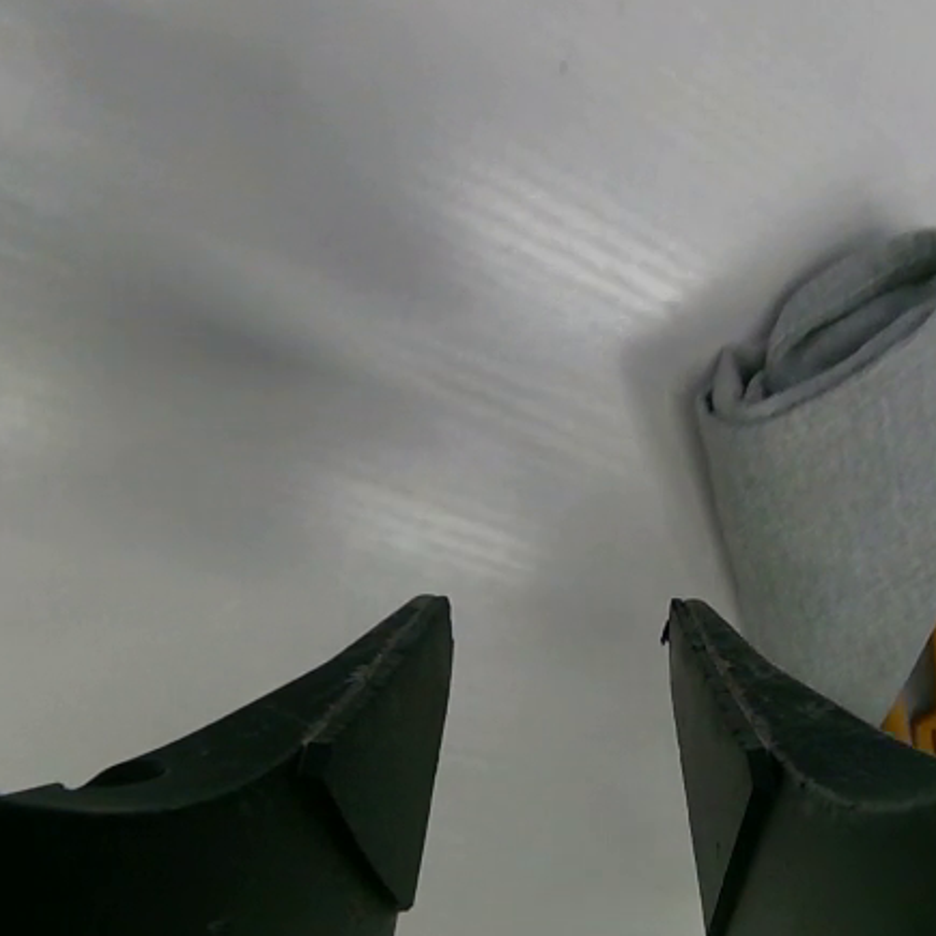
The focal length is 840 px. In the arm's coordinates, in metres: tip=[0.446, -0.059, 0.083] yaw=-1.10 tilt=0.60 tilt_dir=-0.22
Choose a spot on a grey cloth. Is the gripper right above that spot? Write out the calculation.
Grey cloth: at (840, 422)
Where the gripper would land: (457, 482)
Error right in the picture ≈ 0.083 m
Error up in the picture ≈ 0.015 m
Picture right, in the arm's axes = (cos(yaw), sin(yaw)) = (cos(-1.10), sin(-1.10)) = (0.454, -0.891)
Picture up, in the arm's axes = (-sin(yaw), cos(yaw)) = (0.891, 0.454)
Move = error right × picture right + error up × picture up = 0.083 × (0.454, -0.891) + 0.015 × (0.891, 0.454) = (0.051, -0.067) m
Target = tip + move = (0.446, -0.059) + (0.051, -0.067) = (0.497, -0.126) m
Distance to move = √(0.051² + (-0.067)²) = 0.084 m
Lined up (within 0.02 m)? 0.084 ≥ 0.02, so no
